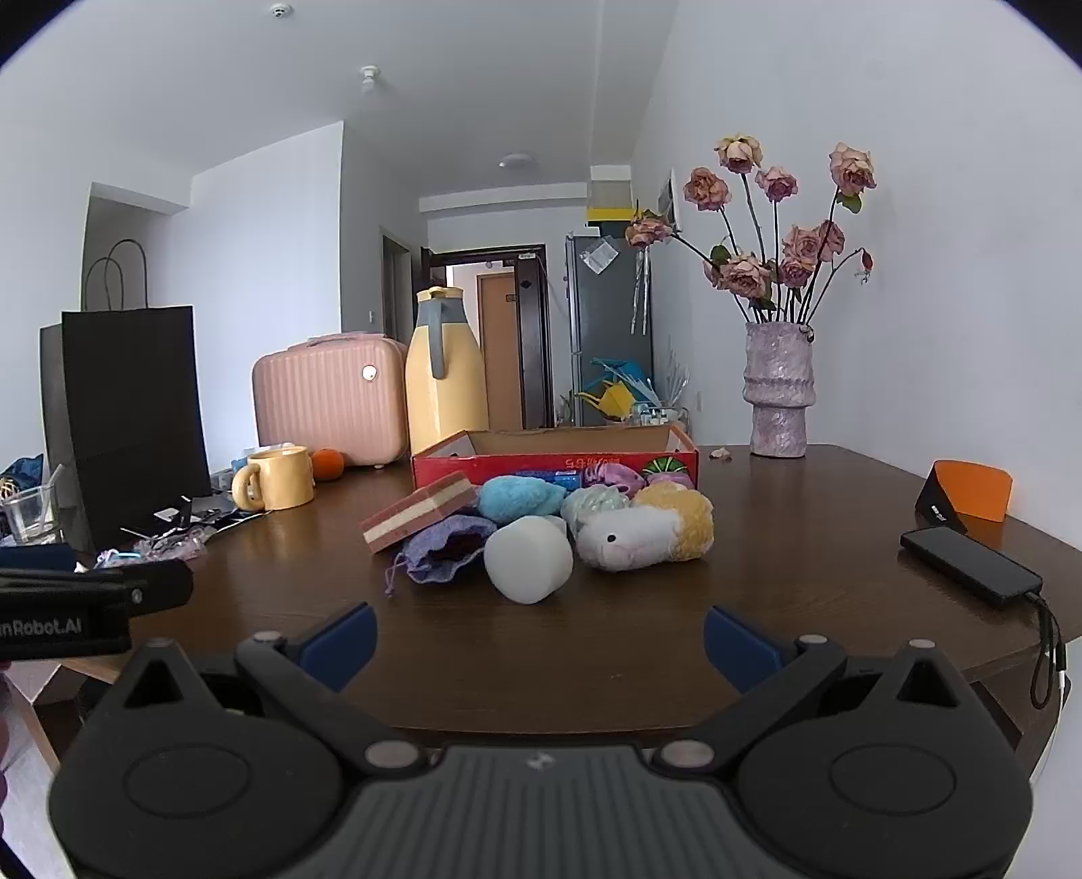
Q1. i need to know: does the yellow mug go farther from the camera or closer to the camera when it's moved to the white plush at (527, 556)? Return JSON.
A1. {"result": "closer"}

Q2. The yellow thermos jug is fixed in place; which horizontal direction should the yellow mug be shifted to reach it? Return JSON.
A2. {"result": "right"}

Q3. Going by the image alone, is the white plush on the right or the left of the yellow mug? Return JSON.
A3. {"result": "right"}

